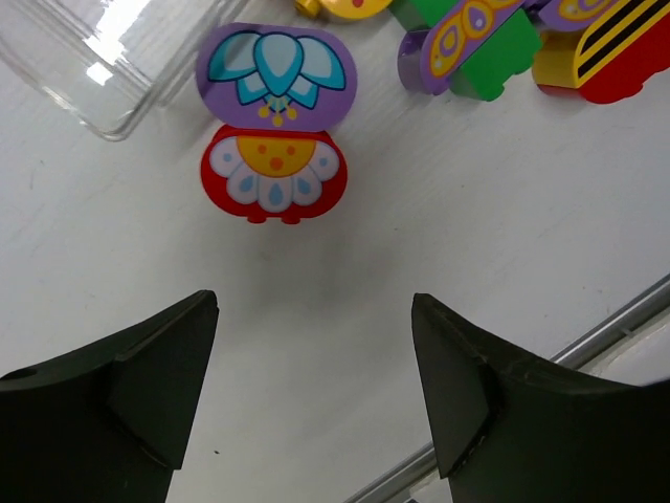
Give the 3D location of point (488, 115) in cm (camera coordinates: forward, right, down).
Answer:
(21.0, 8.3, -7.2)

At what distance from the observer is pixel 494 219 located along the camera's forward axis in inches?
9.33

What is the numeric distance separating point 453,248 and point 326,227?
0.078 metres

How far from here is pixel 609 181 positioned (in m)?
0.236

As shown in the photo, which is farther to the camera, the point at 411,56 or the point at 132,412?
the point at 411,56

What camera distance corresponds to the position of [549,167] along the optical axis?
227mm

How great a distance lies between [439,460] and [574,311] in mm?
214

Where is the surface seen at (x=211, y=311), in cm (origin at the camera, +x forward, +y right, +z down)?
(14.8, -4.1, 2.0)

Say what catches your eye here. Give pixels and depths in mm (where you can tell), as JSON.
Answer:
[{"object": "purple brick", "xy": [276, 75], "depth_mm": 160}, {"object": "glossy clear bin", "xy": [94, 63]}, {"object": "scalloped red brick", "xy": [274, 175], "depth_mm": 177}]

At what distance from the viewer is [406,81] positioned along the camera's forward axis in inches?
7.45

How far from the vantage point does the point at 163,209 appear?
0.209 meters

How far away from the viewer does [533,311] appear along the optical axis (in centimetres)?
27.2

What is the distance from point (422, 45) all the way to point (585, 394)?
153mm

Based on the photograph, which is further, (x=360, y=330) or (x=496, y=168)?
(x=360, y=330)

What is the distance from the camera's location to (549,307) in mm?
272

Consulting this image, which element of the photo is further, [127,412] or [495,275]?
[495,275]

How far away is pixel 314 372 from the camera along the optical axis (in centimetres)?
27.0

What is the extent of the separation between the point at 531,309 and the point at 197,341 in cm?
22.6
